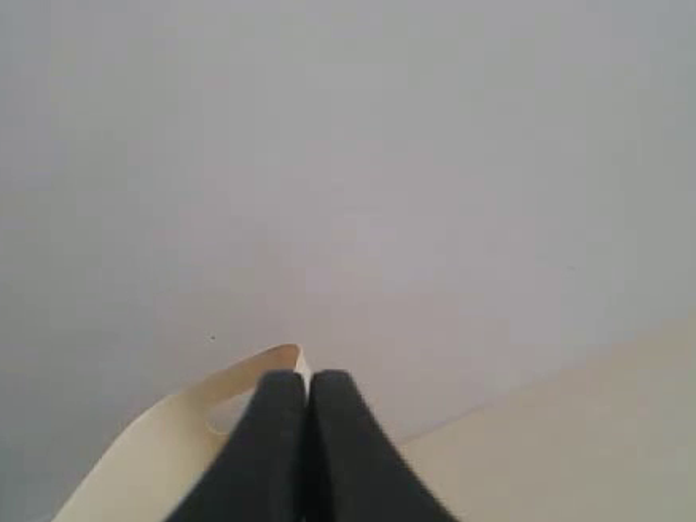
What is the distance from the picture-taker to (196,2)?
599 mm

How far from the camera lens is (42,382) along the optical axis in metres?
0.71

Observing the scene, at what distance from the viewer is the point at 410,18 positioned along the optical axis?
23.44 inches

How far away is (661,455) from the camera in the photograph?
52.4cm

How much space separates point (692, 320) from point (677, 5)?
247 mm

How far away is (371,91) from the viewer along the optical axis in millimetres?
615

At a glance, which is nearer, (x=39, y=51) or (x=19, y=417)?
(x=39, y=51)

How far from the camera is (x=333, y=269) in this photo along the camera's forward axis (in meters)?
0.66

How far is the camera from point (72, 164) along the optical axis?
2.120 feet

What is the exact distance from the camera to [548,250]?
0.65 meters

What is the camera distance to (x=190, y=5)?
60.0cm

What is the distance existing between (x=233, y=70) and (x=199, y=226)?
13.5cm

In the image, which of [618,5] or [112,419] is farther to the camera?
[112,419]

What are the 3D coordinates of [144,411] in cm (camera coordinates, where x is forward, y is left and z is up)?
(71.9, 18.6, -13.7)

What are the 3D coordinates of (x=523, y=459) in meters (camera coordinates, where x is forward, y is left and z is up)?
(0.594, -0.127, -0.144)

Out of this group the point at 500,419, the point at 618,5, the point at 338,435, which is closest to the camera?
the point at 338,435

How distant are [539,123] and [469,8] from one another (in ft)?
0.34

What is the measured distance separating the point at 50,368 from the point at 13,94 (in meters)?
0.25

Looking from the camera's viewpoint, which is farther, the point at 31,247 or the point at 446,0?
the point at 31,247

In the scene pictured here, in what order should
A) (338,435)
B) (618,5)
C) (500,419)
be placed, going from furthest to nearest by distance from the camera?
1. (500,419)
2. (618,5)
3. (338,435)

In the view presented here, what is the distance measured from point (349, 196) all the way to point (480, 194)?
0.344ft

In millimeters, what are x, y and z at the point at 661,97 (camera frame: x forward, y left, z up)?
(606, -237, 124)

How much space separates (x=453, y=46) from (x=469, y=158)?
88 millimetres
